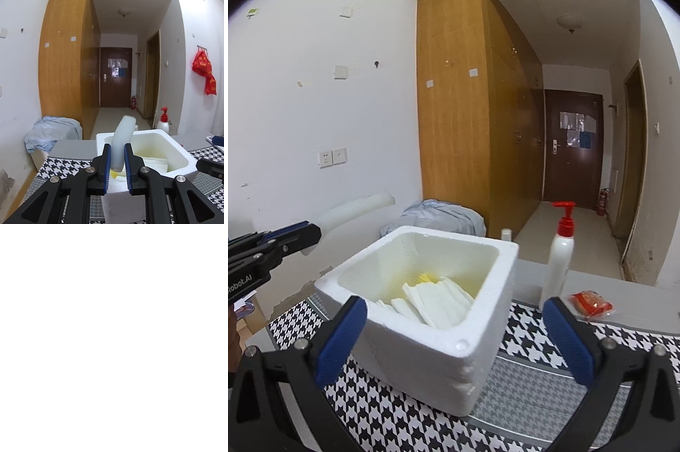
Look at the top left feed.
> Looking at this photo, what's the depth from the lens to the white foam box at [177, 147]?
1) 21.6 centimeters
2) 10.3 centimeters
1)
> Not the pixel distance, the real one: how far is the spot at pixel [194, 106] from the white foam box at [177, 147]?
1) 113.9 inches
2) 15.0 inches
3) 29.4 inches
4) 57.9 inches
4)
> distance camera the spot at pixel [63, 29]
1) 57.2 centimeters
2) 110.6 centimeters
2)
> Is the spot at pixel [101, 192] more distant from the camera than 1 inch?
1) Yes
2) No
1)
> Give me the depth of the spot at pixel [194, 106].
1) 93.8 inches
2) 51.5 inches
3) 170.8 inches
2)
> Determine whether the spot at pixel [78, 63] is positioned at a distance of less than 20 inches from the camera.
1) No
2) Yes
1)
